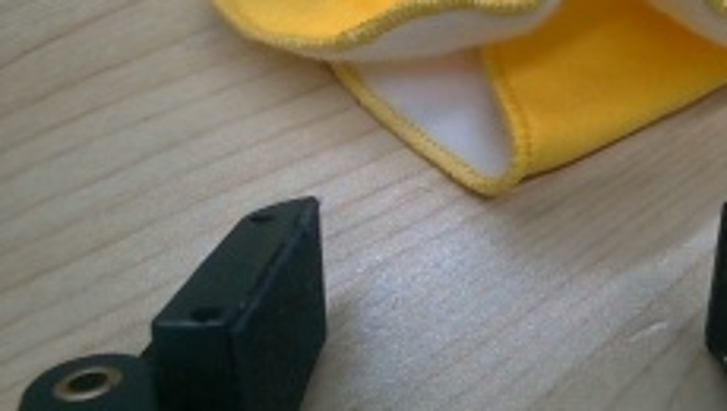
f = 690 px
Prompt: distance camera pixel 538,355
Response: 4.0 inches.

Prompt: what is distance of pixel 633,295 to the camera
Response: 4.2 inches.

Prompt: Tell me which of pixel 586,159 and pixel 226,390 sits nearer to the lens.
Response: Pixel 226,390.

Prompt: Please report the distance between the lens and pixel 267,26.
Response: 5.0 inches.

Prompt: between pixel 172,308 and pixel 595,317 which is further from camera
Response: Pixel 595,317.

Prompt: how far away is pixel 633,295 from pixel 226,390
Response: 2.7 inches.

